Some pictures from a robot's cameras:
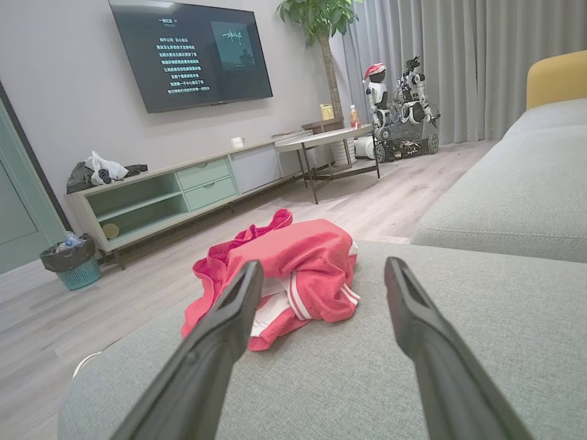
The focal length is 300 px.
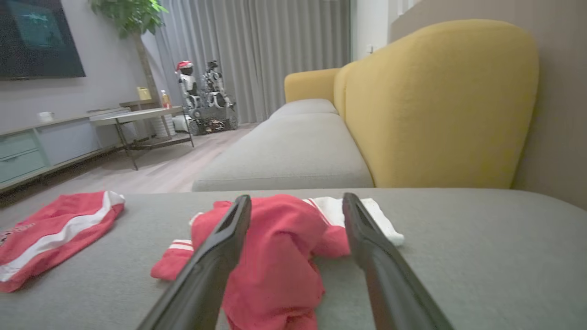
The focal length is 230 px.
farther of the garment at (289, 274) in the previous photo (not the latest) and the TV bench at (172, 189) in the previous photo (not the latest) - the TV bench
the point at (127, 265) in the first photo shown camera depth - 6.6 feet
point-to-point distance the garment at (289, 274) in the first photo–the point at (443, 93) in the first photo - 12.4 feet
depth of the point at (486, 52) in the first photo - 9.8 feet
